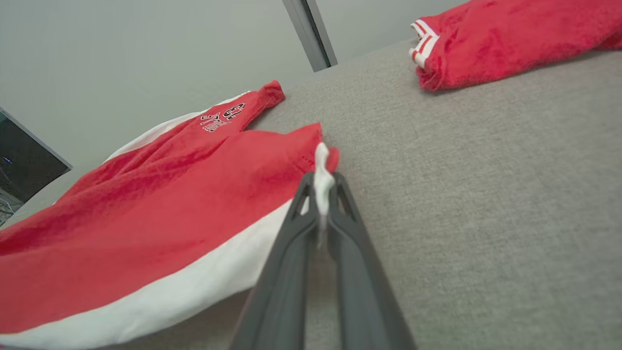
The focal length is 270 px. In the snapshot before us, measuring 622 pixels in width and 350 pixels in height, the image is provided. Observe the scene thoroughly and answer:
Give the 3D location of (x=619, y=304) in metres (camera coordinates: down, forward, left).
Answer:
(0.047, 0.087, -0.112)

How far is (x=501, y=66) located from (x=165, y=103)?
0.822 m

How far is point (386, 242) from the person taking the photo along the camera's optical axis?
0.141 meters

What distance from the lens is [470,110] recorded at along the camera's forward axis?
0.183m

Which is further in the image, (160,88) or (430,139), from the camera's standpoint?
(160,88)

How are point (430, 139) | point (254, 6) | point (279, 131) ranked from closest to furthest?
point (430, 139), point (279, 131), point (254, 6)

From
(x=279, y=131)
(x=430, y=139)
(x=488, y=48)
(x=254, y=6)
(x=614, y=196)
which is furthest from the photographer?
(x=254, y=6)

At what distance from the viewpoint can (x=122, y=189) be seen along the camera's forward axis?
24.2 centimetres

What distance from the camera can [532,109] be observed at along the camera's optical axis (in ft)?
0.532

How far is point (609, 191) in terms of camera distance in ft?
0.366

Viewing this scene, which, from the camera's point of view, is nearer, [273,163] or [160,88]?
[273,163]

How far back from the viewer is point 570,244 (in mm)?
106

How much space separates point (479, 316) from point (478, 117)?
0.420 feet

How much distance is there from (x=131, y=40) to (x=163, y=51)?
77 mm

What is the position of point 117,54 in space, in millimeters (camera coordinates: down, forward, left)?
(-310, 694, 497)

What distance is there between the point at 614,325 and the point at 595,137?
0.326 feet

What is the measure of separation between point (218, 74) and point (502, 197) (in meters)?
0.715

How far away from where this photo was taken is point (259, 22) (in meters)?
0.601

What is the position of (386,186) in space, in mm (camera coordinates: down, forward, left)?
(7, 165, -47)

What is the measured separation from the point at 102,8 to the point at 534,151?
859 mm

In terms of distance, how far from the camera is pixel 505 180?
13.7 centimetres

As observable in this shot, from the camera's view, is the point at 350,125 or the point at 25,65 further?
the point at 25,65

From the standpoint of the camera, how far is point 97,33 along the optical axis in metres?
0.661
